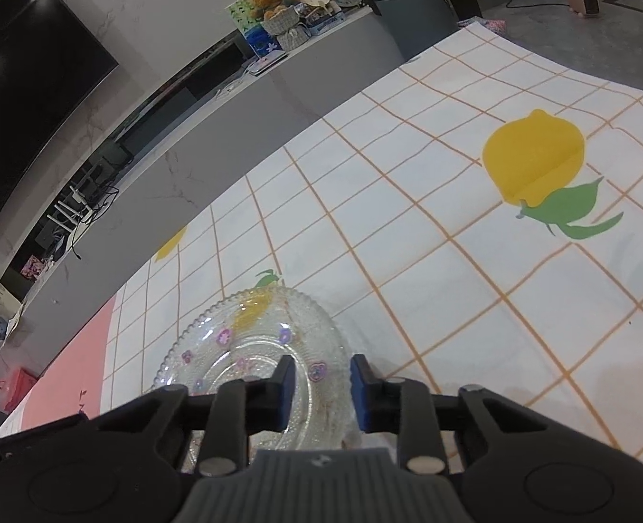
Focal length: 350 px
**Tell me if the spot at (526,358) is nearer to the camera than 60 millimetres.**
Nope.

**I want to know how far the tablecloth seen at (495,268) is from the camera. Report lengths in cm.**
Approx. 15.8 centimetres.

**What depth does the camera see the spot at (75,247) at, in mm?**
Approx. 1199 millimetres.

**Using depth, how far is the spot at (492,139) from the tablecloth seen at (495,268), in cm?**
Approx. 10.5 centimetres.

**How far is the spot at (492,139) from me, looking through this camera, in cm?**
Approx. 21.0 centimetres.

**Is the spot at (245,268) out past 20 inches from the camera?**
Nope.

